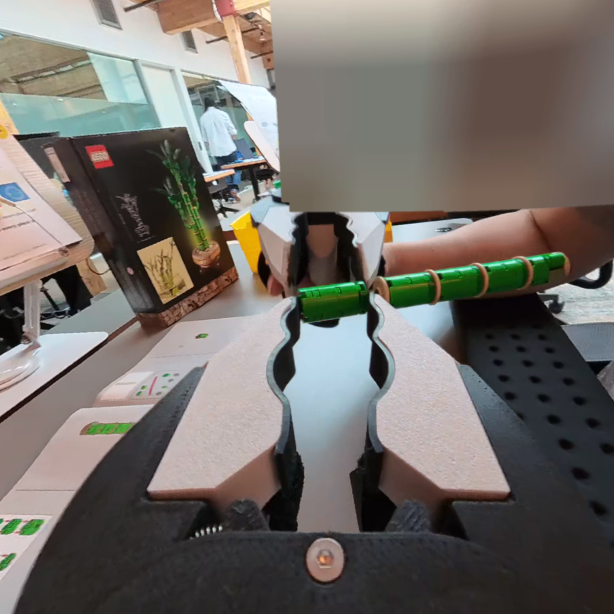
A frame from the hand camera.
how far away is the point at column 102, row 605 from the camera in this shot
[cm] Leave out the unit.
4.6

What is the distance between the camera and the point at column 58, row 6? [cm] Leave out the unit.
459.9

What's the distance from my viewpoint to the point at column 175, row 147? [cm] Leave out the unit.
55.0

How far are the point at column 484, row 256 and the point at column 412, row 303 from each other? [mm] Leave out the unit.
241

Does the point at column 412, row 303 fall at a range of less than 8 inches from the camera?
yes

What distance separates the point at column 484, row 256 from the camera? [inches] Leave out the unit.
13.5

